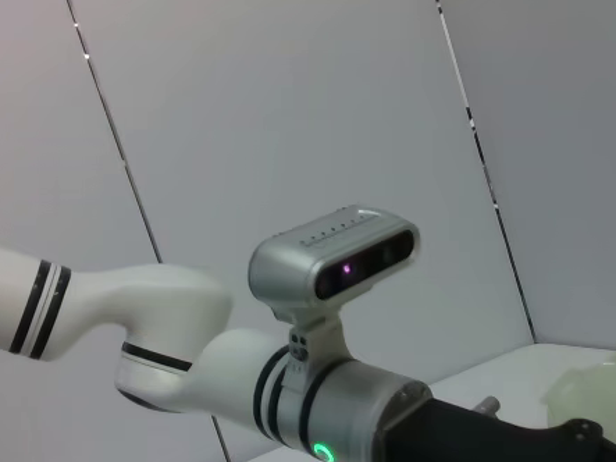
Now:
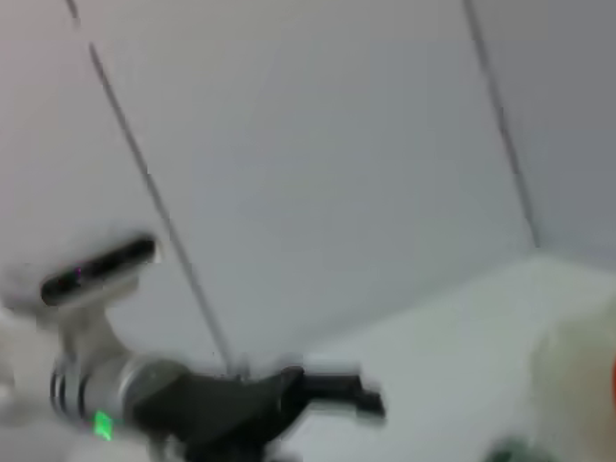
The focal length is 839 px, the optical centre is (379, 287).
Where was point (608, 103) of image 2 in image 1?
[601, 182]
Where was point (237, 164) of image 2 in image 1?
[242, 245]
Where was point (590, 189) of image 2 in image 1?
[585, 271]
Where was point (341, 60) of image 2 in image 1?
[345, 152]
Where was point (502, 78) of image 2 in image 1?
[496, 174]
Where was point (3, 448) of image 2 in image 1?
out of view
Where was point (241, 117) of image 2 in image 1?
[248, 200]
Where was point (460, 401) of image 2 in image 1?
hidden
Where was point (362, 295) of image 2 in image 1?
hidden
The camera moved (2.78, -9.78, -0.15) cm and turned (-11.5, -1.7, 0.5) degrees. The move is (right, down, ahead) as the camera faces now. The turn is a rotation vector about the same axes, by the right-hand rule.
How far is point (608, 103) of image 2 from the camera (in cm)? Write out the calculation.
Match in image 1: (601, 182)
Lens distortion: small
Without the rotation = (601, 182) rotated by (11.5, 1.7, -0.5) degrees = (637, 0)
Parallax in y = 0 − 103 = -103 px
Pixels from centre = 0 − 287 = -287 px
Depth = (focal length × move down − pixels from centre × move ahead) / parallax = (839 × (-9.78) − (-287) × (-0.15)) / (-103) = (-8205.42 − 43.05) / (-103) = -8248.47 / (-103) = 80.1 cm
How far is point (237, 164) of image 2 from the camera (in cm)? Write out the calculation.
Match in image 1: (242, 245)
Lens distortion: small
Without the rotation = (242, 245) rotated by (11.5, 1.7, -0.5) degrees = (263, 74)
Parallax in y = 74 − 164 = -90 px
Pixels from centre = 74 − 287 = -213 px
Depth = (focal length × move down − pixels from centre × move ahead) / parallax = (839 × (-9.78) − (-213) × (-0.15)) / (-90) = (-8205.42 − 31.95) / (-90) = -8237.37 / (-90) = 91.5 cm
